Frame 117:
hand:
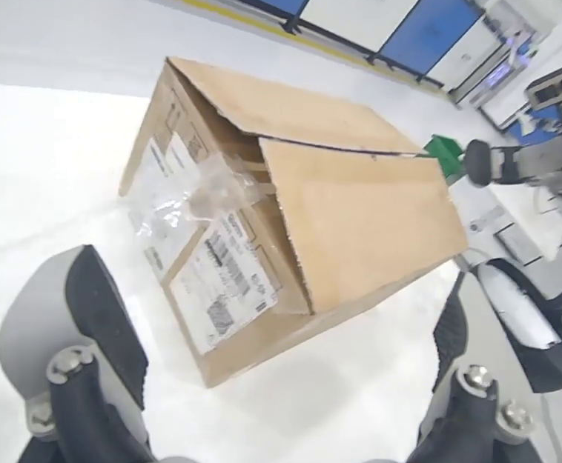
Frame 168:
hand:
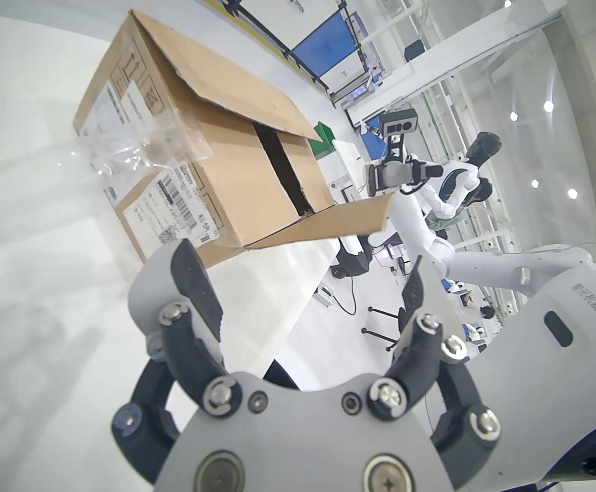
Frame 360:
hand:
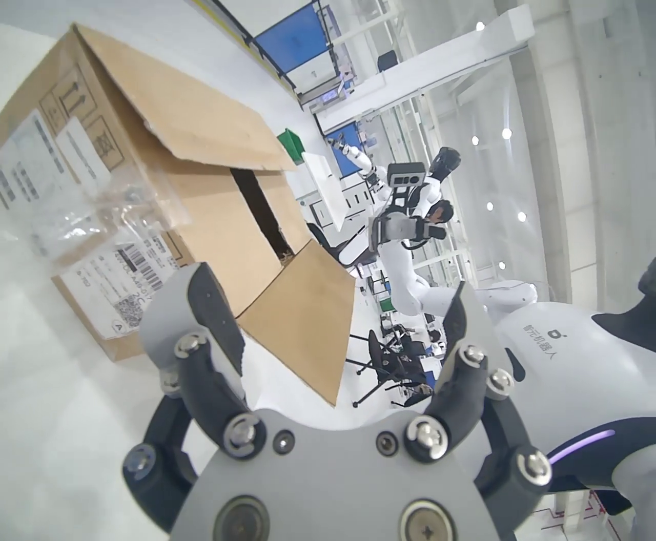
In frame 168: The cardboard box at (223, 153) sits 21.8 centimetres from the camera.
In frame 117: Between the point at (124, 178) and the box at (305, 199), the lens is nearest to the box at (305, 199).
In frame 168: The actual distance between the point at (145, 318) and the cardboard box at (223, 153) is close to 18.5 centimetres.
